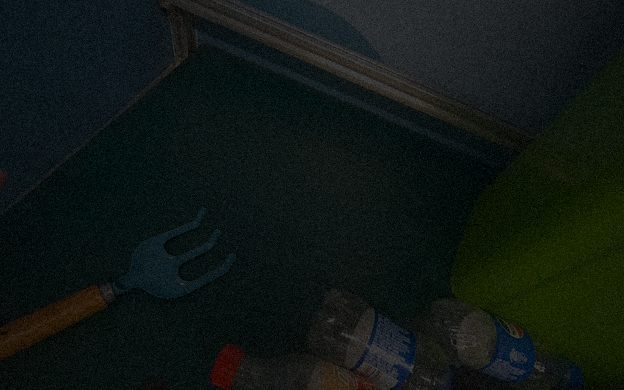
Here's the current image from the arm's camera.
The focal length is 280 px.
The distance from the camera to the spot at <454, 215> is 42.9 cm.
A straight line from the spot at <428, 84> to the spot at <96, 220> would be 47.1 cm long.
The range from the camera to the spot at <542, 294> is 26.8 cm.
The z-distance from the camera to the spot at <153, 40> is 46.3 cm.
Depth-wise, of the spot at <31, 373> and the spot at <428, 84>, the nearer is the spot at <31, 373>.
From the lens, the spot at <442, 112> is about 45.0 cm away.
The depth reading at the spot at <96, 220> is 28.5 cm.
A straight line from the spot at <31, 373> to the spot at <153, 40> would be 44.3 cm long.
